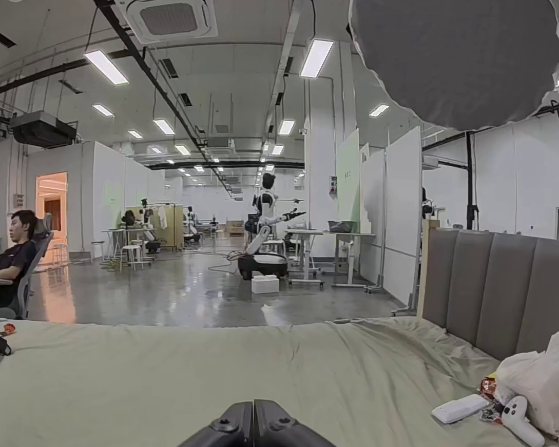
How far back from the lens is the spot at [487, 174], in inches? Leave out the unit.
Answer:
243.1
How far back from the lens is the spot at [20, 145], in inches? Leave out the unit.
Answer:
205.8
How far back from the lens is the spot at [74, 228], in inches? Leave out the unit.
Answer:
222.2
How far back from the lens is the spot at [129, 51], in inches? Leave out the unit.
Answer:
146.6
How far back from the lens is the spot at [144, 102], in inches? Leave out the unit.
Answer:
251.3
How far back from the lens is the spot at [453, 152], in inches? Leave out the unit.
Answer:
287.4
